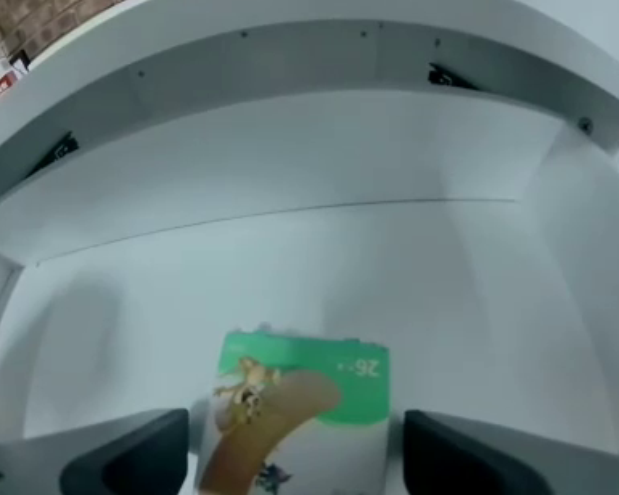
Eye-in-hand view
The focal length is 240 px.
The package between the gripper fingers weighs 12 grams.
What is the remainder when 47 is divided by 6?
5
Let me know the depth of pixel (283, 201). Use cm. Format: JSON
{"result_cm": 16.6}
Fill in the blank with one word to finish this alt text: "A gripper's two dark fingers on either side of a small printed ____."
Box
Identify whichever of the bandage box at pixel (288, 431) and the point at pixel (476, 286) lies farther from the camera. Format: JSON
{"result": "point at pixel (476, 286)"}
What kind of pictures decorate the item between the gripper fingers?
Cartoon animal characters
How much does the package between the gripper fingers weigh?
12 grams
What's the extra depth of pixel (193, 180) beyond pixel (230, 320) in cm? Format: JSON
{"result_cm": 2.2}
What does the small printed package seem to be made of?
Thin cardboard
